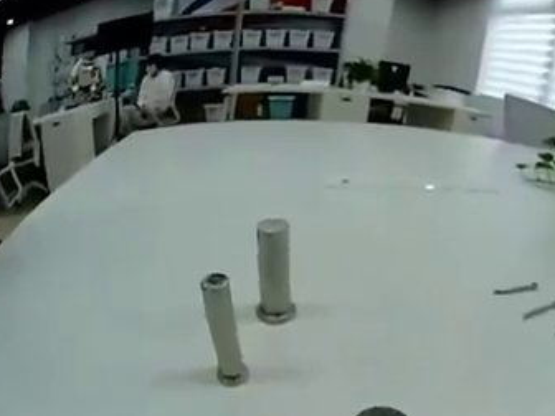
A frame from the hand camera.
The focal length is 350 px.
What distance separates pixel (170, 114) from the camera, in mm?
Somewhere near 4018 millimeters.
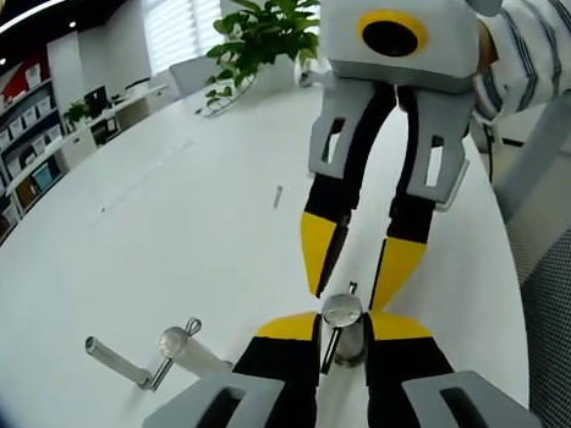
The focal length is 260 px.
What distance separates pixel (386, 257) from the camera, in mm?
Somewhere near 122 millimeters.
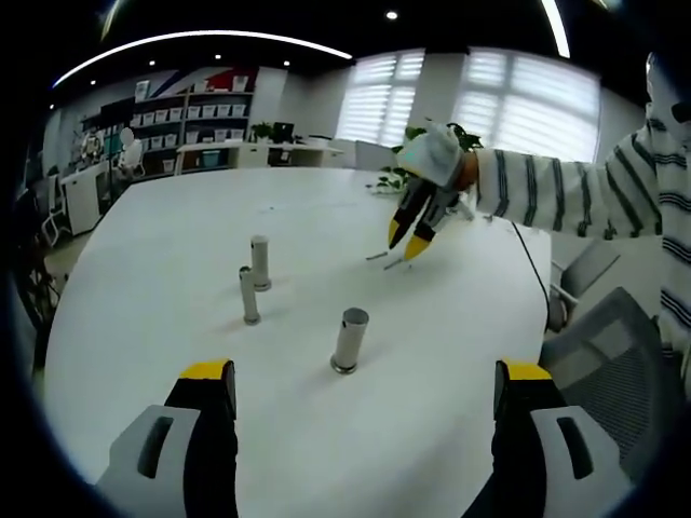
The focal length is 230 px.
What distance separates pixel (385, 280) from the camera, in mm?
Somewhere near 337 millimeters.
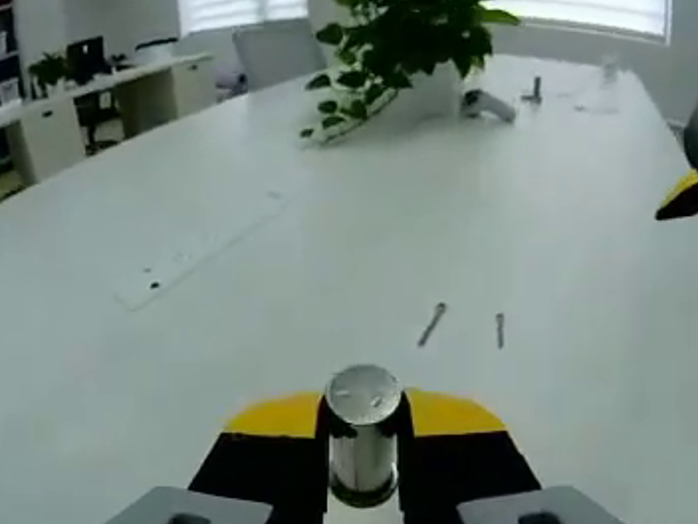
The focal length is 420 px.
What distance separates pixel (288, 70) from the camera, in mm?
Somewhere near 1342 millimeters.
